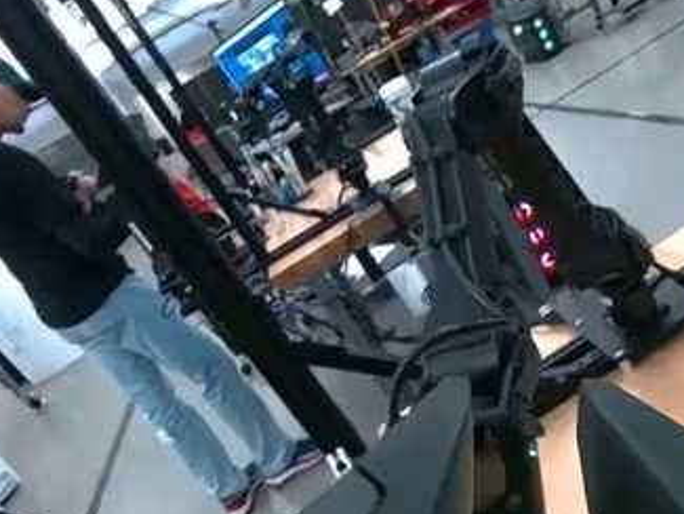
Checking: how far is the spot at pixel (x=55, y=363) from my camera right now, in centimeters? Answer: 611.4cm
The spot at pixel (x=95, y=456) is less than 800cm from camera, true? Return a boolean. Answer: true
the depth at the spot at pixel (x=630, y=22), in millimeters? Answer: 5760mm
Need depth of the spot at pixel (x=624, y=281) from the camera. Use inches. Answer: 28.3in
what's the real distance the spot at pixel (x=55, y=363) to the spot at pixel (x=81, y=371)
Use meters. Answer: 0.305m
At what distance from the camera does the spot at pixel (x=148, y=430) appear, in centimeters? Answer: 404.1cm
